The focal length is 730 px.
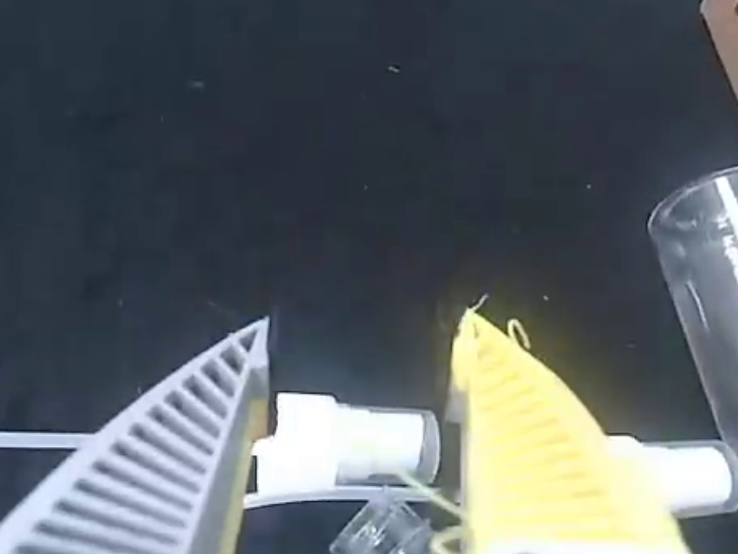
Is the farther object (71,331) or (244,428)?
(71,331)

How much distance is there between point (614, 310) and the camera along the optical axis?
0.282m

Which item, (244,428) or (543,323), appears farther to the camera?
(543,323)

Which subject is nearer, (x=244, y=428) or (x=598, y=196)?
(x=244, y=428)

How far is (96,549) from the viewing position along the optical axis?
0.085m

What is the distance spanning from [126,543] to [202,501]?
0.011 metres

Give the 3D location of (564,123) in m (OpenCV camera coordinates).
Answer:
(0.087, -0.068, 0.326)

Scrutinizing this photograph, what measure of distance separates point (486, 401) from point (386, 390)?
5.76 inches

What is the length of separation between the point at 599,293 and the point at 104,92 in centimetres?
22.0

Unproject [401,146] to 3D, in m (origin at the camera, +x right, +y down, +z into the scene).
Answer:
(0.014, -0.056, 0.311)

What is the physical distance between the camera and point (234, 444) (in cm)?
11.0

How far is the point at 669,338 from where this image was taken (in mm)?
281

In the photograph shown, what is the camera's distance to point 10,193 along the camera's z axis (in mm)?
280

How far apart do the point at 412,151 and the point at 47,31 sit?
17.4 centimetres

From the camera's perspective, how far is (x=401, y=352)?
0.264 meters

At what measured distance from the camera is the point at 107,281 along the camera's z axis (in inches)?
10.31

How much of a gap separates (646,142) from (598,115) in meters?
0.024

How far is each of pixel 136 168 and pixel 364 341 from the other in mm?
116

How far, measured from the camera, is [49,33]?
1.071ft

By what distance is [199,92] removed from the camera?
12.44 inches

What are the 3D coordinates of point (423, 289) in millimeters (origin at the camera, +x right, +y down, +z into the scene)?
(21, 5, 276)
